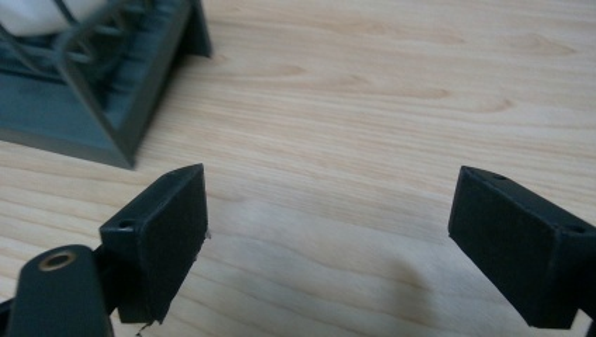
Comparing the spot at pixel (44,215) with the spot at pixel (146,45), the nearer to the camera is the spot at pixel (44,215).
The spot at pixel (376,167) is at a depth of 14 cm.
Measured from the camera, the spot at pixel (293,14) is 23 cm away.
The spot at pixel (23,186) and the spot at pixel (297,114) sit about 13 cm from each other.
Measured from the camera, the spot at pixel (17,28) is 12 cm away.
